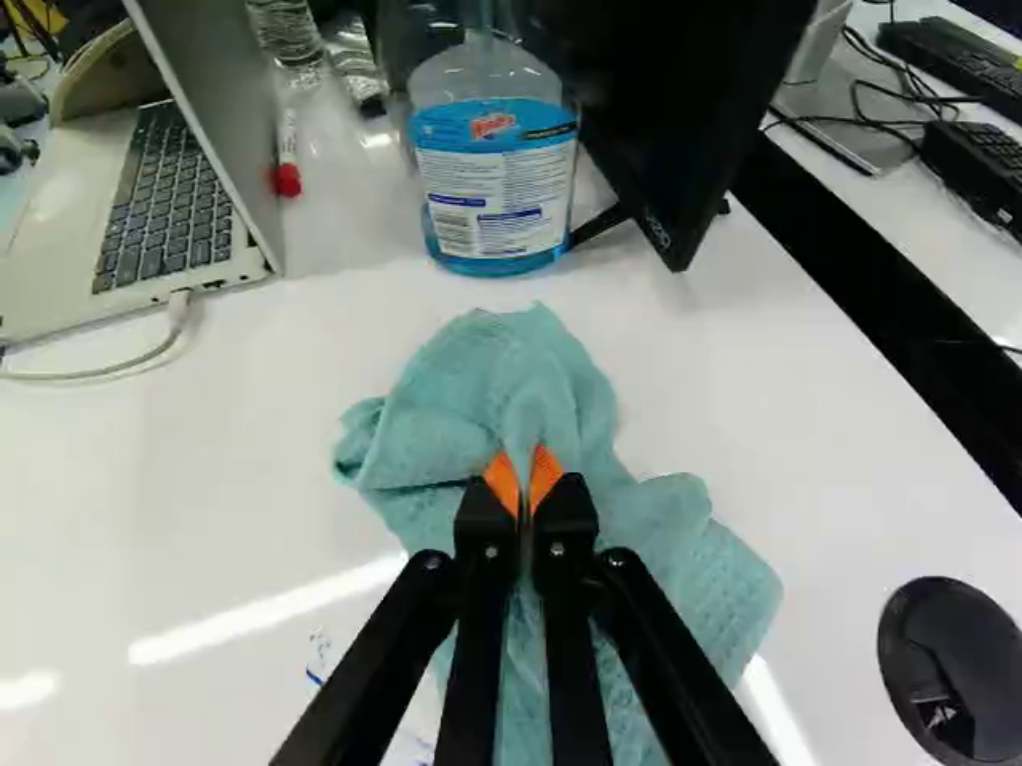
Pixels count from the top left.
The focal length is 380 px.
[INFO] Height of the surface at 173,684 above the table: 0.0 inches
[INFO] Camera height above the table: 8.7 inches
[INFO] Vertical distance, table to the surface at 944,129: 1.5 inches
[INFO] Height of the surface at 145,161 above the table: 0.6 inches
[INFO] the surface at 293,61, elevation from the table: 0.9 inches
